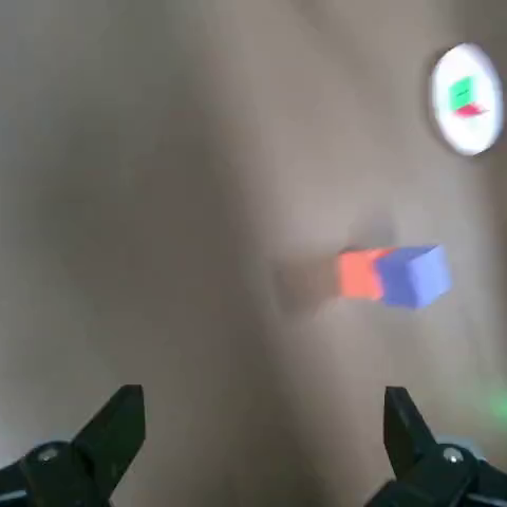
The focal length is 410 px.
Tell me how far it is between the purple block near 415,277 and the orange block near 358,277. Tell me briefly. I'd say 0.086 m.
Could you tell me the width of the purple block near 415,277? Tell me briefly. Best guess: 0.085 m.
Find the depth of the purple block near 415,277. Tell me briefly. Looks like 0.475 m.
